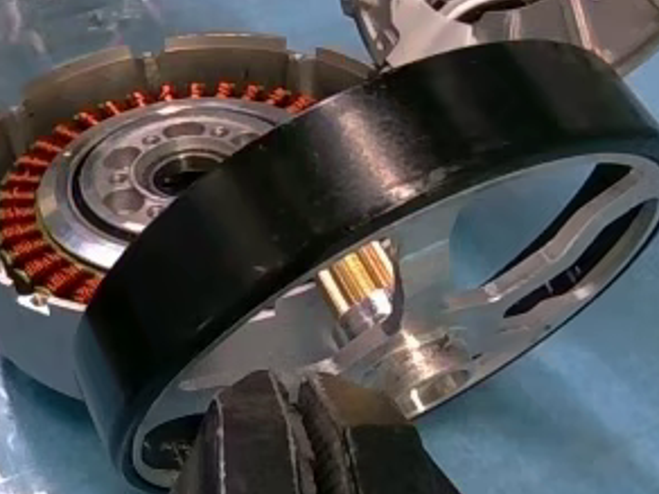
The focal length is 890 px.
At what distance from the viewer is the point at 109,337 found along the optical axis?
0.110 m

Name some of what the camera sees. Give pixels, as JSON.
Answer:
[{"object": "spoked rotor", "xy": [380, 247]}]

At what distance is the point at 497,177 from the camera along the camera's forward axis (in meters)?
0.106

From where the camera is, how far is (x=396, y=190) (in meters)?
0.100

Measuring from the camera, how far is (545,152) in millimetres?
108

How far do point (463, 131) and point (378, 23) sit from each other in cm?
9.7

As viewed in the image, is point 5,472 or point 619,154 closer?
point 619,154

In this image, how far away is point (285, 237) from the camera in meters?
0.098

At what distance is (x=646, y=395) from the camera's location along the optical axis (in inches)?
7.21

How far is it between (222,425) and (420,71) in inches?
2.03

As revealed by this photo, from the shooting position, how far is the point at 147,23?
297mm

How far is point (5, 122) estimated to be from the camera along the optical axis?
18.6cm

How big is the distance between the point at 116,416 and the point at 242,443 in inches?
1.48

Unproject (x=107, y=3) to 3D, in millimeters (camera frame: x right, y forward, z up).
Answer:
(-77, 308, 84)

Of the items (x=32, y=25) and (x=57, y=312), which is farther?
(x=32, y=25)

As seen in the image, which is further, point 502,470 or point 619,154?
point 502,470

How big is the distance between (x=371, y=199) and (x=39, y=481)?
0.097 meters

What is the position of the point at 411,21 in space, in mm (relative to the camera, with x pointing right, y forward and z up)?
(16, 187, 45)
